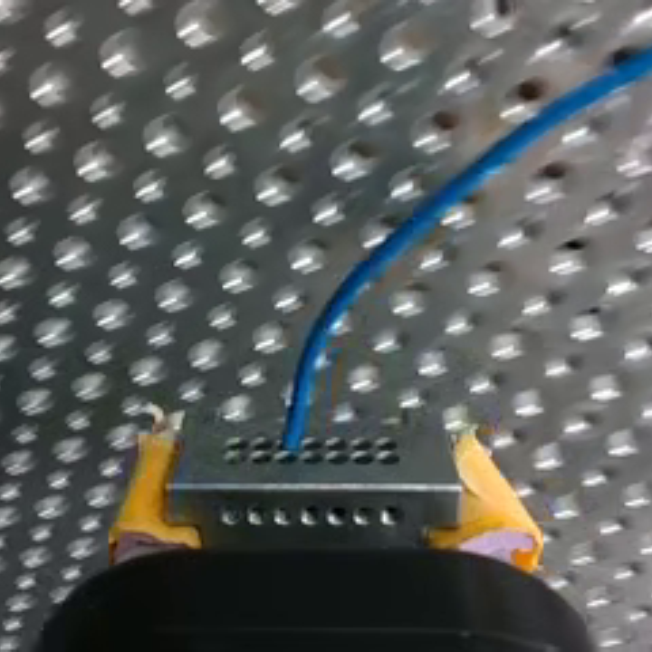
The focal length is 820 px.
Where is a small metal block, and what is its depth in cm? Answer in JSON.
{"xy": [354, 493], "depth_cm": 11.0}
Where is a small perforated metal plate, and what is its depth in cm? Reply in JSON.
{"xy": [63, 194], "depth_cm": 20.8}
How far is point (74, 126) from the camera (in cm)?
19.8
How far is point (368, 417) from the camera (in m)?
0.233
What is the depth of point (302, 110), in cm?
18.7
